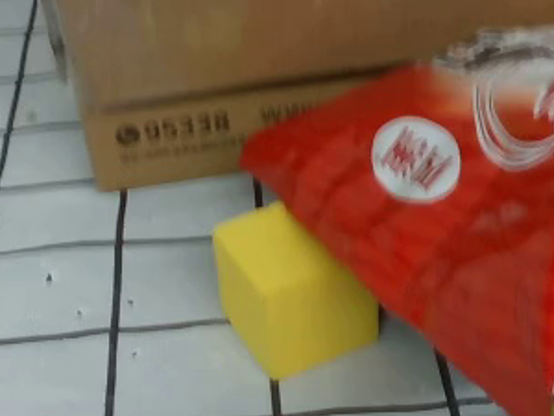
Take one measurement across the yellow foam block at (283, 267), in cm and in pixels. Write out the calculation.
Physical size: about 5.0 cm
Endpoints: (258, 207), (324, 362)
Size in the image = sqrt((324 - 258)^2 + (362 - 207)^2) = 168 px
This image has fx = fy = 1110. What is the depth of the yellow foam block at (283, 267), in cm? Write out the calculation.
Depth = focal length * physical size / size in the image = 1110 * 5.0 / 168 = 33.0 cm
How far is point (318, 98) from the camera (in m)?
0.382
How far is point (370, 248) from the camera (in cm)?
28.2
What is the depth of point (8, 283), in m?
0.387
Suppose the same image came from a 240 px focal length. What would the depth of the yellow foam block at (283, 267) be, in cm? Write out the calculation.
Depth = focal length * physical size / size in the image = 240 * 5.0 / 168 = 7.1 cm
